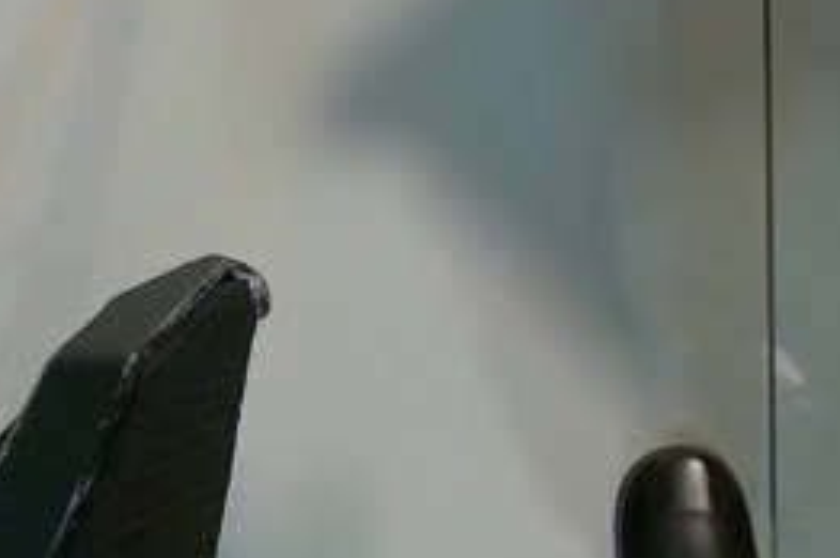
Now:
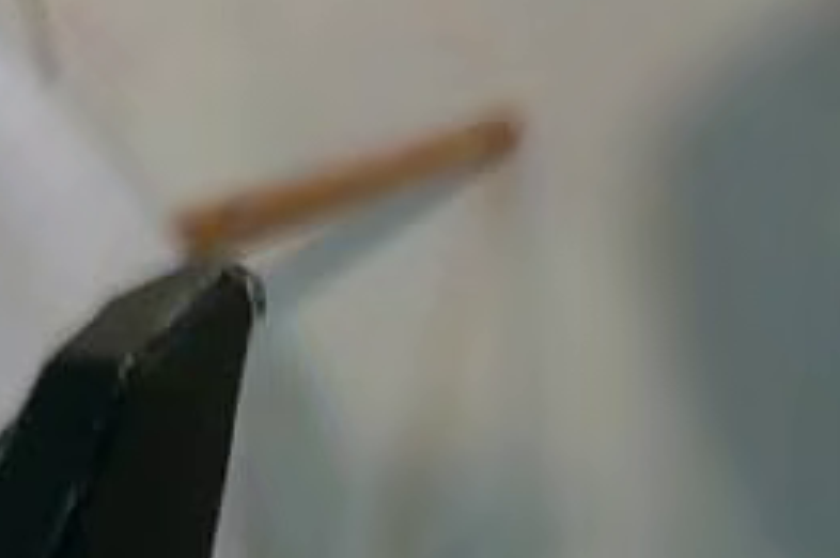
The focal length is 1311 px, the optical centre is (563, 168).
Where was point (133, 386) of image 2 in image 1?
on the gripper
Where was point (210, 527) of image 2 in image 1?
on the gripper
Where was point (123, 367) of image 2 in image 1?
on the gripper
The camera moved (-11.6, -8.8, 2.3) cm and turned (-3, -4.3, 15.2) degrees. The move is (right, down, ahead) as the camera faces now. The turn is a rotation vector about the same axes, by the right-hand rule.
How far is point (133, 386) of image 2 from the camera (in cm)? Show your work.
Match in image 1: it moves with the camera, so can't triangulate
Depth by eye ~ 8.3 cm
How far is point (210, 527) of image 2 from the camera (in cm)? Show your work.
Match in image 1: it moves with the camera, so can't triangulate
Depth by eye ~ 10.2 cm
